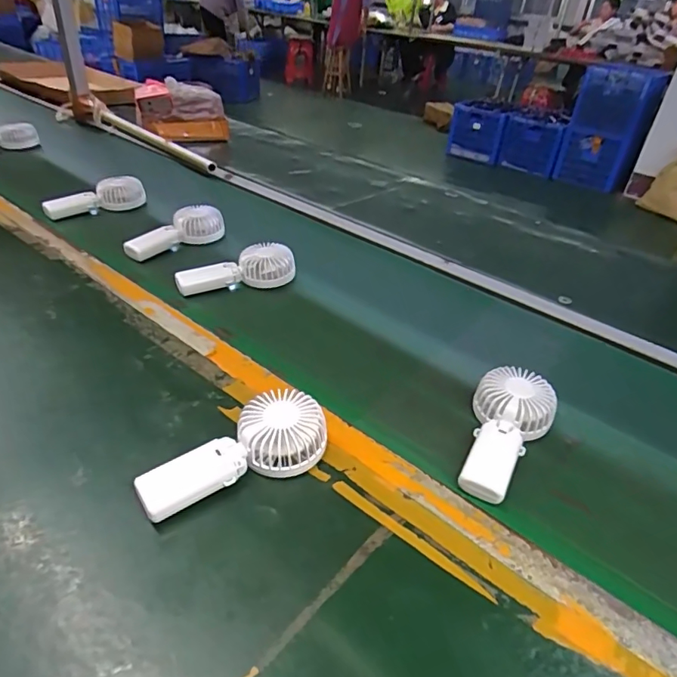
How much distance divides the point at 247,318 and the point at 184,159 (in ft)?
2.084

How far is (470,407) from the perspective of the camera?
59.4 cm

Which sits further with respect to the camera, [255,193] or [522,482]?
[255,193]

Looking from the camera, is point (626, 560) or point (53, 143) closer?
point (626, 560)

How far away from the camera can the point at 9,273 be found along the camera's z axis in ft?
2.488

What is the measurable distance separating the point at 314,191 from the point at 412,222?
0.240 metres

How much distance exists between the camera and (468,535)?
0.452 m

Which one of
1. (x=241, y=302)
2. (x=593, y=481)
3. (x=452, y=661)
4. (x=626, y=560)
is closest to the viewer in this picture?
(x=452, y=661)

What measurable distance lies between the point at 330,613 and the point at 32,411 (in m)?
0.376

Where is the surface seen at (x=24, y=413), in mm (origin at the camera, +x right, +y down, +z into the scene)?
(-332, 80, 529)

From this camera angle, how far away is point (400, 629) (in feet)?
1.250

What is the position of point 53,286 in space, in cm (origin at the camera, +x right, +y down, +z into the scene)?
(-41.3, -7.5, 72.5)

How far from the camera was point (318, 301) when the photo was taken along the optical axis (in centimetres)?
76.8

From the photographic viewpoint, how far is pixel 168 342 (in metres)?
0.642

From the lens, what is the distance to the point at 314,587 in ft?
1.318

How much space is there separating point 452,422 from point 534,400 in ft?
0.307

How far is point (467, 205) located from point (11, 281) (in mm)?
889

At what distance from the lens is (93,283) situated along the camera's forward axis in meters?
0.738

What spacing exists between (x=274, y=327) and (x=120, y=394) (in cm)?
24.0

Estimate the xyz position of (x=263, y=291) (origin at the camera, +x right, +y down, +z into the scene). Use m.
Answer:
(-0.117, -0.074, 0.782)

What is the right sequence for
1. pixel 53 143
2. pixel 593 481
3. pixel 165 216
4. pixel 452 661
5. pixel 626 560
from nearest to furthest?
pixel 452 661 → pixel 626 560 → pixel 593 481 → pixel 165 216 → pixel 53 143

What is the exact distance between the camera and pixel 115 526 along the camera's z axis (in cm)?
43.1

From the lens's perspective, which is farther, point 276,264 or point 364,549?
point 276,264
